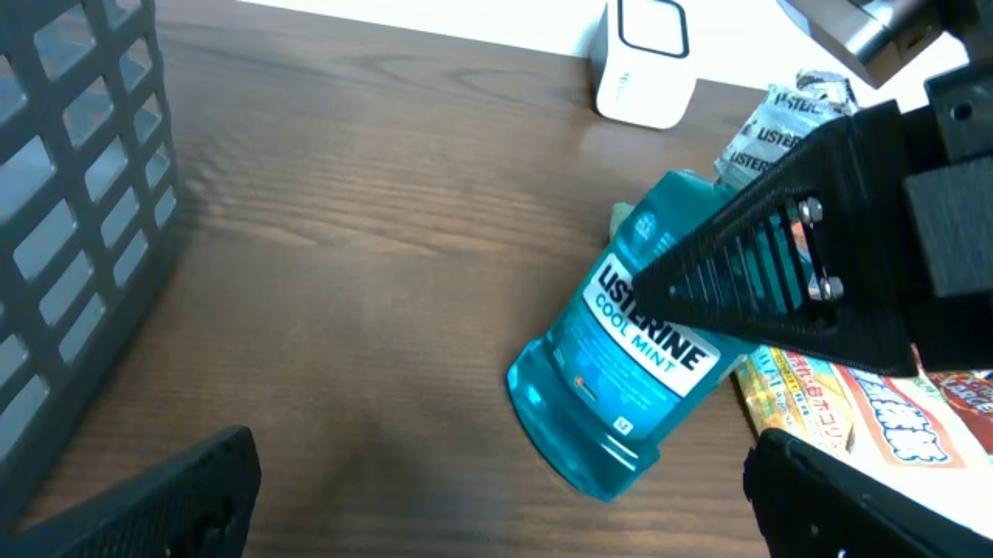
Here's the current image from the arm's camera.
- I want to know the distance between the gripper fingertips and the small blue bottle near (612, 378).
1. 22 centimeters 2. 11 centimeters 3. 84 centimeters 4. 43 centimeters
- 2
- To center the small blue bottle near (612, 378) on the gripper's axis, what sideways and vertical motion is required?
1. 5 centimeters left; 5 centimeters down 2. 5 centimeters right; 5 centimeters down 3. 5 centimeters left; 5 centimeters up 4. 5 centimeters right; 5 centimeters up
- 2
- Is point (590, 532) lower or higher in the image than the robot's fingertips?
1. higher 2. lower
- 2
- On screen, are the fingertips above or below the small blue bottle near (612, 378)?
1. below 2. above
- 1
